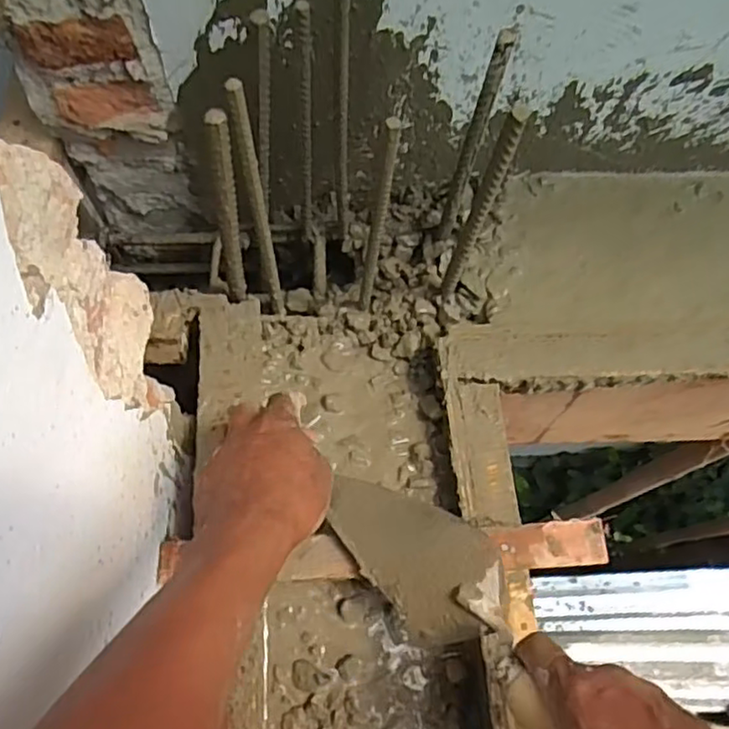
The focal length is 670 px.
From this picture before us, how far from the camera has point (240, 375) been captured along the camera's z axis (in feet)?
1.929

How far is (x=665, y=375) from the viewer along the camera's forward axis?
0.616 m

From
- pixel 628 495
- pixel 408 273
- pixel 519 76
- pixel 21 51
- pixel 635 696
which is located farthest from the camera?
pixel 628 495

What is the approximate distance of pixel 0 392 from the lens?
0.283 meters

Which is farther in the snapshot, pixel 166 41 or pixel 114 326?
pixel 166 41

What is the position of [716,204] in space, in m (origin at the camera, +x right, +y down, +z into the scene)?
(0.376, -0.172, 0.717)

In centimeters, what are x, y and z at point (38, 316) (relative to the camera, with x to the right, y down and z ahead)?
(-15.5, -2.3, 31.8)

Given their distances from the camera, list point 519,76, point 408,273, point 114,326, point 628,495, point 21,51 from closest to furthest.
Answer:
point 114,326 → point 21,51 → point 519,76 → point 408,273 → point 628,495

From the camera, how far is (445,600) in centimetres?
47.3

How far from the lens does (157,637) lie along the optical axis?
0.852 feet

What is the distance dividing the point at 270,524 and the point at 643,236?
1.741 ft

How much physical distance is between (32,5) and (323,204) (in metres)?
0.324

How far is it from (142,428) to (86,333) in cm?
9.0

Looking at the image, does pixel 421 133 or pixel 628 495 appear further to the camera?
pixel 628 495

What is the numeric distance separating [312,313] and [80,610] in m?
0.380

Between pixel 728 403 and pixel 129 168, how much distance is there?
72.3 cm

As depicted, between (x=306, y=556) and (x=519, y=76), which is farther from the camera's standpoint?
(x=519, y=76)

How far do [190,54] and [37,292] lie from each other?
315 millimetres

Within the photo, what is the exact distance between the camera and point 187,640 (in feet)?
0.870

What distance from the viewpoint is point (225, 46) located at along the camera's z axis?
0.547 metres

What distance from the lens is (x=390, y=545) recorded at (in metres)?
0.489

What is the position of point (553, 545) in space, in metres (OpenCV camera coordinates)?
(0.149, 0.143, 0.530)

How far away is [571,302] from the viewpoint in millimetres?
647
